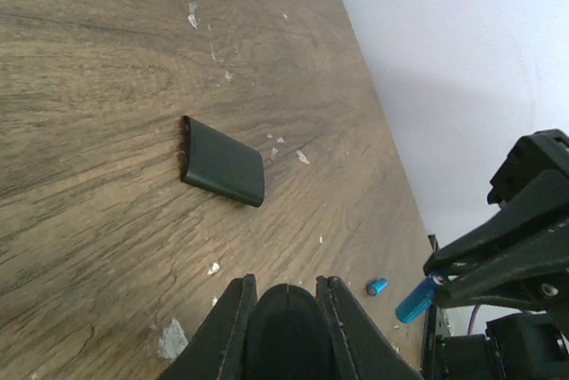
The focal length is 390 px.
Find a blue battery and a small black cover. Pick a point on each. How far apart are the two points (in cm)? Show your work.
Blue battery: at (418, 301), depth ≈ 18.9 cm
Small black cover: at (222, 165), depth ≈ 22.4 cm
Offset across the image ≈ 11.9 cm
Depth offset = 22.4 - 18.9 = 3.5 cm
Distance = √(offset across the image² + depth offset²) = √(11.9² + 3.5²) = 12.4 cm
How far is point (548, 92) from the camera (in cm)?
66.0
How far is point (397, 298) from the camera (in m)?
0.462
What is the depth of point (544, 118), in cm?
67.2
